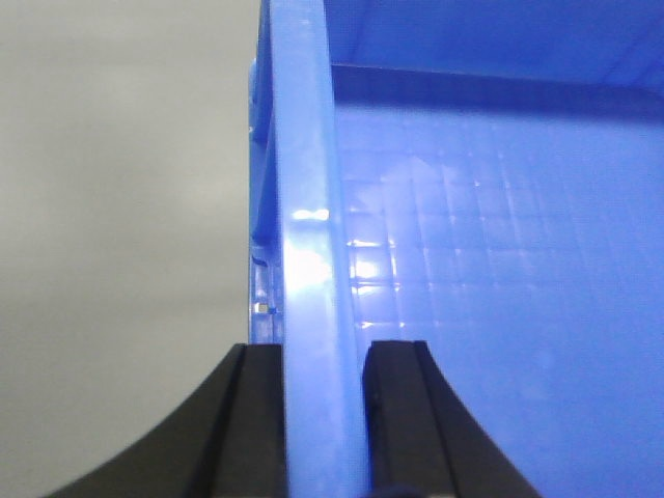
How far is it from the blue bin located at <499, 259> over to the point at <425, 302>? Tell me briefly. About 0.056 m.
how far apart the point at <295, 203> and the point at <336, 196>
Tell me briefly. ~0.016 m
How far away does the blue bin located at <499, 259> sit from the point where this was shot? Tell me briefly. Its depth is about 0.300 m.
